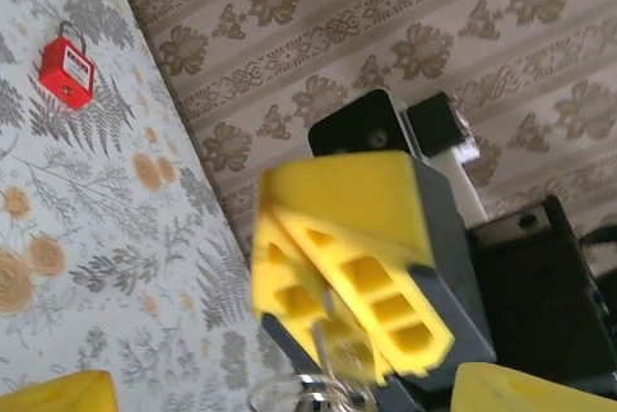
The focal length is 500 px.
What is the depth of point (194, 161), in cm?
59.3
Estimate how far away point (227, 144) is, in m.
0.657
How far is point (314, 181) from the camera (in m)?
0.118
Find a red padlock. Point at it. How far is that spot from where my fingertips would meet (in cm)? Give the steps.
Where the fingertips would meet: at (285, 391), depth ≈ 9.4 cm
Red padlock: at (65, 72), depth ≈ 38.5 cm
Forward = object depth − fingertip depth = 38.5 − 9.4 = 29.1 cm
Right of the fingertips ≈ -16.6 cm
Down from the fingertips ≈ -14.2 cm
Total distance = √(forward² + right² + down²) = √(29.1² + (-16.6)² + (-14.2)²) = 36.4 cm
